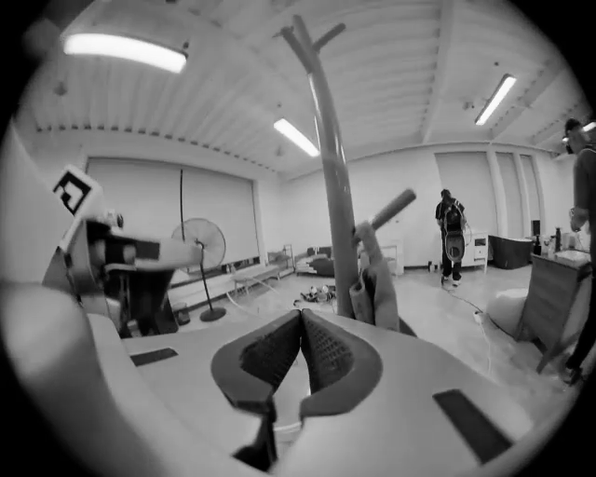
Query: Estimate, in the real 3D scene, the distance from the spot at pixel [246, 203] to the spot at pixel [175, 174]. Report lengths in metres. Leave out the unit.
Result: 2.06
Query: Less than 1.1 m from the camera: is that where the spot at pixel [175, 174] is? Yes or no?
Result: no
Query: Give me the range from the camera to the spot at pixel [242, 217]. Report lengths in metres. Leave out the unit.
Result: 3.95
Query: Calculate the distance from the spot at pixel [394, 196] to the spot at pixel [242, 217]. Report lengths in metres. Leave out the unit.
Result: 4.29
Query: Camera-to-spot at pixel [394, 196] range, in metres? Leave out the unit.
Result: 3.29
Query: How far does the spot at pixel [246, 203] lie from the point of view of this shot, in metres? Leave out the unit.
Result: 4.05
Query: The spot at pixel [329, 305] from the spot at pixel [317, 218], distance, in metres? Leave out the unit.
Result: 3.02
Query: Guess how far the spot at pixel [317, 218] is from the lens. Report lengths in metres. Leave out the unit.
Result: 4.64
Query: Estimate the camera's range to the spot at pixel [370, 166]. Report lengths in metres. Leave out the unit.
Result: 3.52
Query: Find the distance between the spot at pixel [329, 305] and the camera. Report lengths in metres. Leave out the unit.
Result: 2.25
